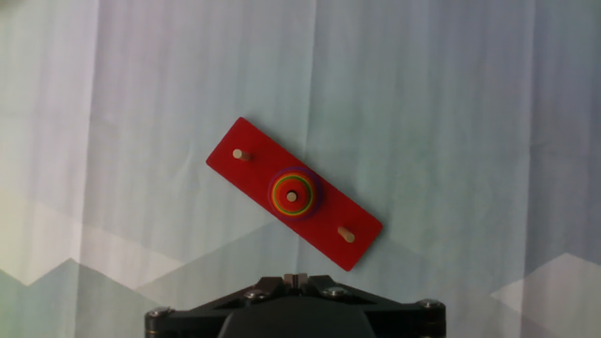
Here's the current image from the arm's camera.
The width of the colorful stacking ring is 4.9 cm.
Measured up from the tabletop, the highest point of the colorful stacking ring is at 6.8 cm.
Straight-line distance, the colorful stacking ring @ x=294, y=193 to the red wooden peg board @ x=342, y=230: 6.8 cm.
